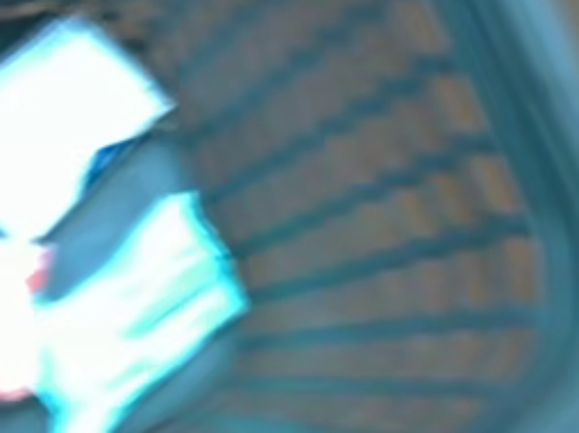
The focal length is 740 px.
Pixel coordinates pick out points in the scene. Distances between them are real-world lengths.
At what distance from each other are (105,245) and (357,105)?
0.546 feet

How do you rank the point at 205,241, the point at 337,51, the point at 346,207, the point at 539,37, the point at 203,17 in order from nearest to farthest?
the point at 539,37 → the point at 337,51 → the point at 346,207 → the point at 203,17 → the point at 205,241

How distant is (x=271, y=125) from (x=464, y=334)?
147 mm

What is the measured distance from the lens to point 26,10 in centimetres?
39.3

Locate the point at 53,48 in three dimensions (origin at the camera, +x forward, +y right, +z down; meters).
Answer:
(0.402, -0.128, -0.092)

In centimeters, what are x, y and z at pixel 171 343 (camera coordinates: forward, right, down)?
(38.8, -6.0, 6.5)

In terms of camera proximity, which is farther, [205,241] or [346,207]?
[205,241]

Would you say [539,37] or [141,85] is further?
[141,85]

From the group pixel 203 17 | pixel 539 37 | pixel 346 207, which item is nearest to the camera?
pixel 539 37

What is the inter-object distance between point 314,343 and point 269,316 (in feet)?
0.160

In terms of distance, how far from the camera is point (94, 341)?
0.370m

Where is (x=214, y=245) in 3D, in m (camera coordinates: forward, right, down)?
(0.421, -0.042, 0.016)

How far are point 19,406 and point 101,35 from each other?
202mm

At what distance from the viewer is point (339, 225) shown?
0.358m

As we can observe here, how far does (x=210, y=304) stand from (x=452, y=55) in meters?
0.195

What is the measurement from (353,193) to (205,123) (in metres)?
0.111

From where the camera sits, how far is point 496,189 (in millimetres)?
287

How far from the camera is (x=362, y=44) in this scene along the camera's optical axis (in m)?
0.312

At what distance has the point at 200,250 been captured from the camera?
40.7 cm

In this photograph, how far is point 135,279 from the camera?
0.388m

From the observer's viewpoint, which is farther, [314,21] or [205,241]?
[205,241]

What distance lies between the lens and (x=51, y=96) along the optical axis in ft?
1.295

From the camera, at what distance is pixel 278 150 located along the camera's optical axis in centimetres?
37.6
